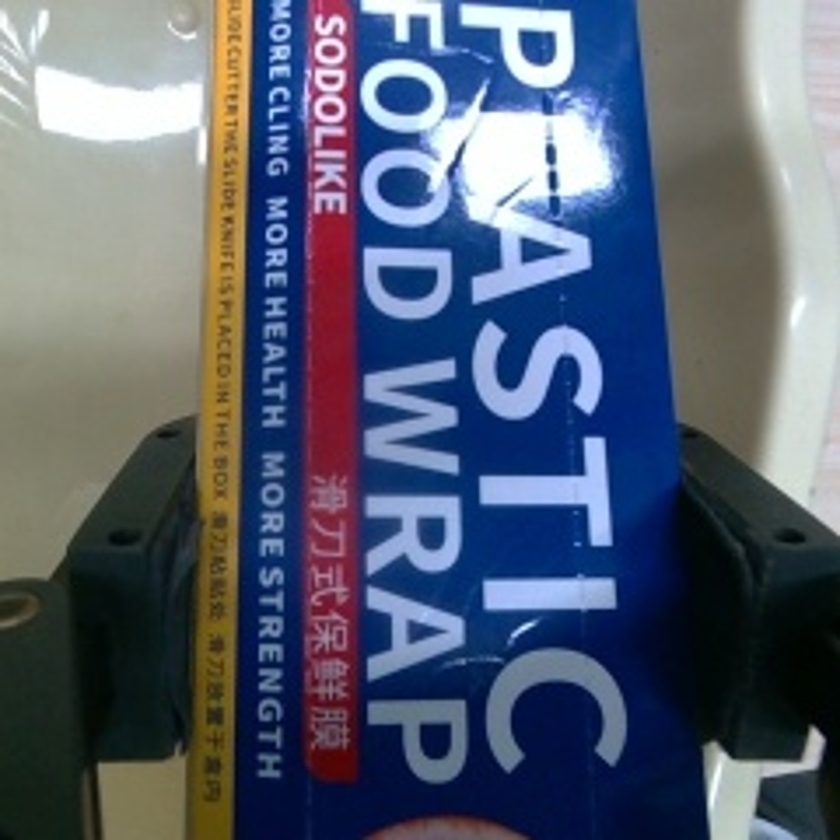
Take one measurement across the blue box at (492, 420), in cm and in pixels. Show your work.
Physical size ~ 5.3 cm
Endpoints: (197, 420), (673, 420)
Size in pixels = 673 - 197 = 476 px
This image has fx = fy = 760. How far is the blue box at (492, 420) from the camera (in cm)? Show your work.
Distance from the camera = focal length * physical size / size in pixels = 760 * 5.3 / 476 = 8.5 cm
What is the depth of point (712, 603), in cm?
7.8
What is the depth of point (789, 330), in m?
0.098
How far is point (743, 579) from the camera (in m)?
0.074
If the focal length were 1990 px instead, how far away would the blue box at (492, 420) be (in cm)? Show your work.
Distance from the camera = focal length * physical size / size in pixels = 1990 * 5.3 / 476 = 22.2 cm
